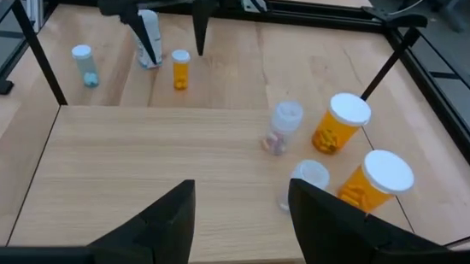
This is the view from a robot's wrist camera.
the translucent cap at (286, 118) grip opening ... 0.03 m
the pale blue bottle at (81, 51) or the white cap at (387, 171) farther away ... the pale blue bottle
range to the translucent cap at (286, 118) ... 0.29 m
